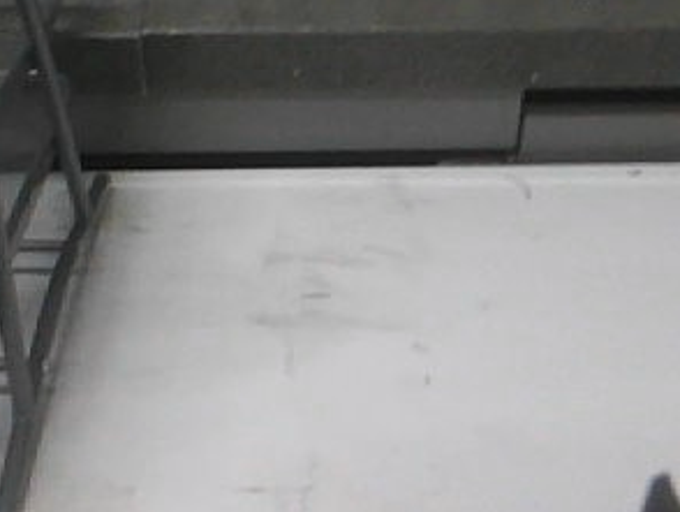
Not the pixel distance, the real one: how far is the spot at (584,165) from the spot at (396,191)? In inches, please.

The actual distance between the spot at (584,165) and the spot at (396,191) is close to 4.6 inches.

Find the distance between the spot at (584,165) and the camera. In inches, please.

The estimated depth of the spot at (584,165) from the camera is 28.2 inches.

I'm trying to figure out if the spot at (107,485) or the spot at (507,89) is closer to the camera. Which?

In this photo, of the spot at (107,485) and the spot at (507,89), the one closer to the camera is the spot at (107,485).

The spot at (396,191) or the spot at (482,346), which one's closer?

Comparing the spot at (482,346) with the spot at (396,191), the nearer to the camera is the spot at (482,346).

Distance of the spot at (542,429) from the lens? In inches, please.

In camera coordinates, the spot at (542,429) has a depth of 20.8 inches.

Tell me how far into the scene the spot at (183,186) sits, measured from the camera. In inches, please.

The spot at (183,186) has a depth from the camera of 27.3 inches.

